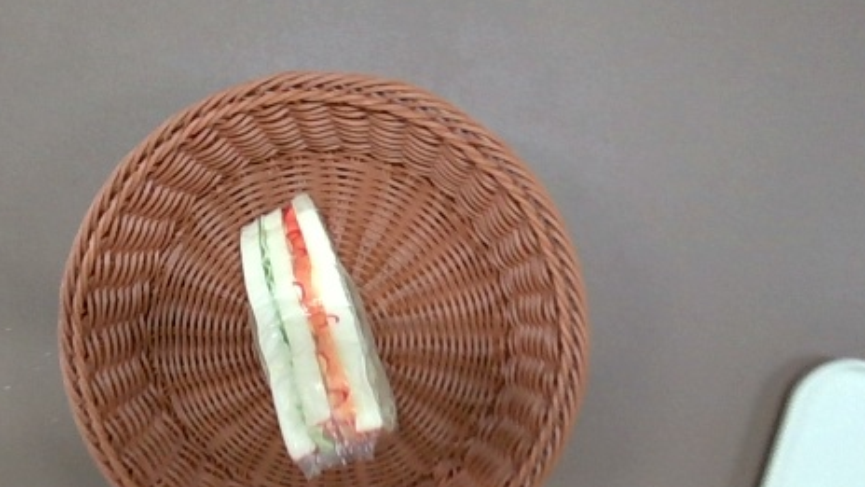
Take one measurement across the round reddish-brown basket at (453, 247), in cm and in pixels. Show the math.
True size ≈ 28.9 cm
Edge pixels: (60, 332), (586, 332)
Size in the image = 586 − 60 = 526 px
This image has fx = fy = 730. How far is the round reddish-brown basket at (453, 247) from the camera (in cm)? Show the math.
Distance = focal length × true size ÷ size in the image = 730 × 28.9 ÷ 526 = 40.1 cm
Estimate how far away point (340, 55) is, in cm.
42.2
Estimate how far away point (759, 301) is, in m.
0.446
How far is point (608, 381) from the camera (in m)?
0.457
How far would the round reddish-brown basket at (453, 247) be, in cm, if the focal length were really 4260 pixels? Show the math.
Distance = focal length × true size ÷ size in the image = 4260 × 28.9 ÷ 526 = 234.1 cm
